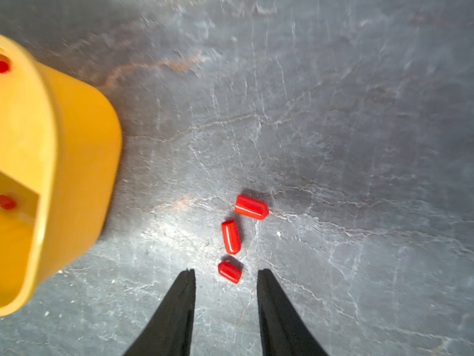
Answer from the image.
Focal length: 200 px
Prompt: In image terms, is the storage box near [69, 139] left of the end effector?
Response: Yes

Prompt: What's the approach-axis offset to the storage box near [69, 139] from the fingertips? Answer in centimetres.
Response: 4.4

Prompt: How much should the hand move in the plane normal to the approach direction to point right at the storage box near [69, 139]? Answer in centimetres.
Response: 8.9 to the left and 5.3 up

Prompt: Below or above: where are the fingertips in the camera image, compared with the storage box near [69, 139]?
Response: Below

